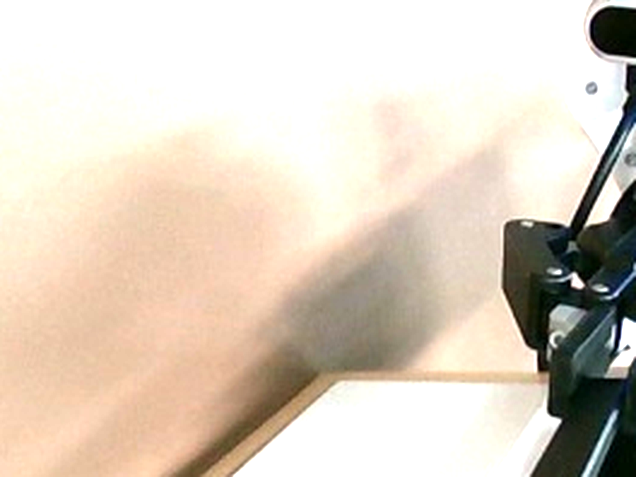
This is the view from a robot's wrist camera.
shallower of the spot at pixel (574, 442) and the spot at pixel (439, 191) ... spot at pixel (574, 442)
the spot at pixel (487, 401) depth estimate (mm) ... 361
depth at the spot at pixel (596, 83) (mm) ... 379
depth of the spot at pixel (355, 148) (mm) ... 487
